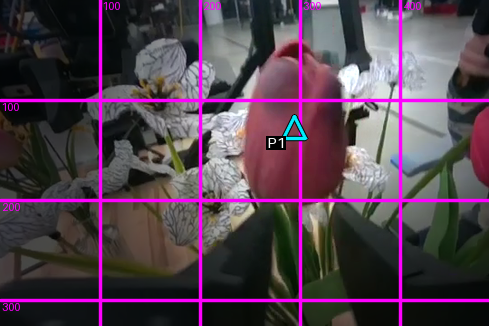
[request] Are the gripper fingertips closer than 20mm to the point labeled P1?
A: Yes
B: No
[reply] B: No
